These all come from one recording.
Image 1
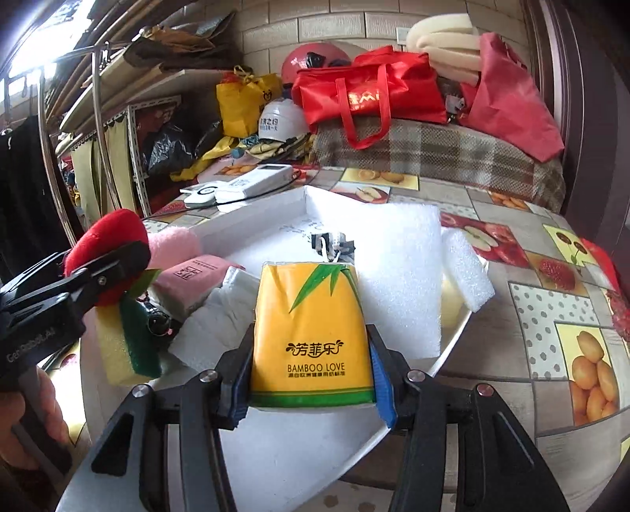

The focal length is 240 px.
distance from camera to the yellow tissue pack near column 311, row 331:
3.9 inches
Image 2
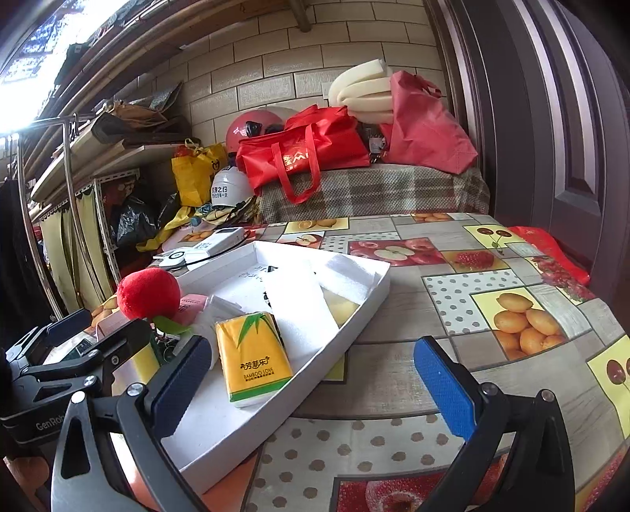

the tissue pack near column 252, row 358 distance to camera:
6.7 inches
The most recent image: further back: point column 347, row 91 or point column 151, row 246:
point column 151, row 246
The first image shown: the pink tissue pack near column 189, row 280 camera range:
6.4 inches
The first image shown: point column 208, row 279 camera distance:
6.7 inches
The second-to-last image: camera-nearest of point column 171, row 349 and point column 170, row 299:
point column 171, row 349
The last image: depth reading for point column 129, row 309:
6.7 inches
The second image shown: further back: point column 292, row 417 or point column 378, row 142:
point column 378, row 142
